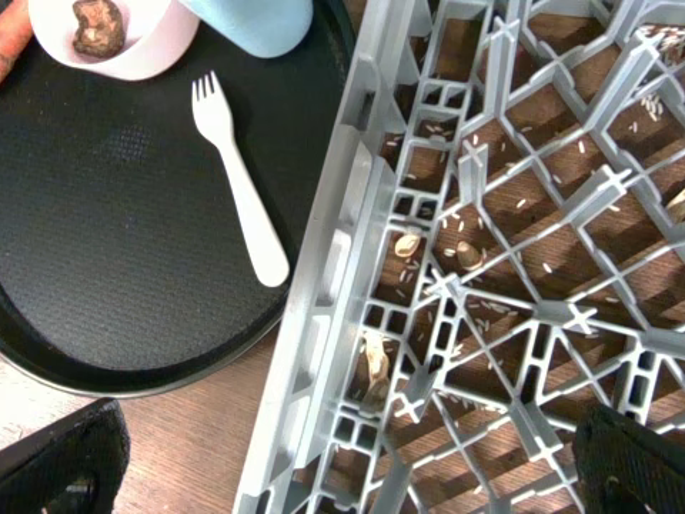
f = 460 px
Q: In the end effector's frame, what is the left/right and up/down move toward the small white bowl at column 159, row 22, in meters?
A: 0.120 m to the left; 0.085 m up
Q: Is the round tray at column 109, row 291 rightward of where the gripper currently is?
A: no
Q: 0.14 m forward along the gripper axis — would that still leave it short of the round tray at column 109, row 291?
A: yes
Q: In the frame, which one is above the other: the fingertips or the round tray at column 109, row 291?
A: the round tray at column 109, row 291
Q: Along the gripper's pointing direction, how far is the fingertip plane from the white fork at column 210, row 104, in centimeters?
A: 25.5 cm
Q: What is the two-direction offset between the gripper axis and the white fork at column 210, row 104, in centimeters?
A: 9.3 cm to the left; 3.4 cm up
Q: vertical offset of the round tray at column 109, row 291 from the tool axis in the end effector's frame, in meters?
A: 0.090 m down
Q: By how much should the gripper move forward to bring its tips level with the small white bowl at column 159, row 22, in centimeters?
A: 25.6 cm
